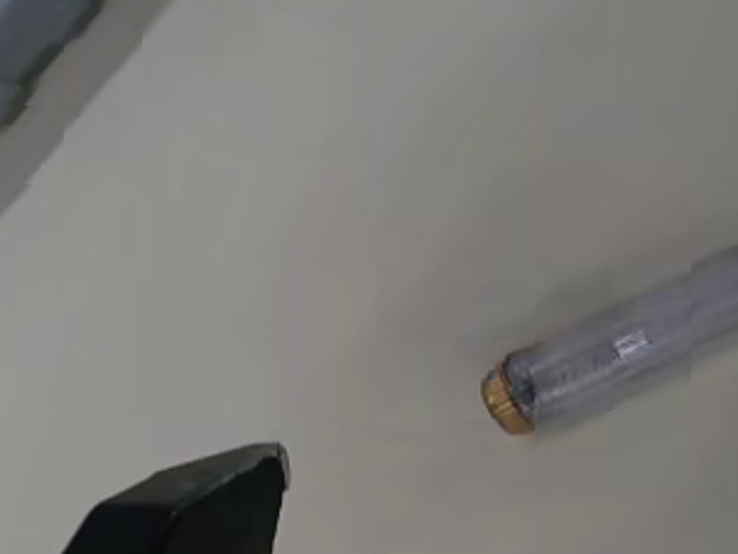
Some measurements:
From the viewpoint of this photo, the point at (42, 89) is 22.0 cm away.
The direct distance between the point at (648, 239) and the point at (42, 89) works out to 13.2 cm.
From the lens, the point at (197, 518) is about 7.8 cm away.
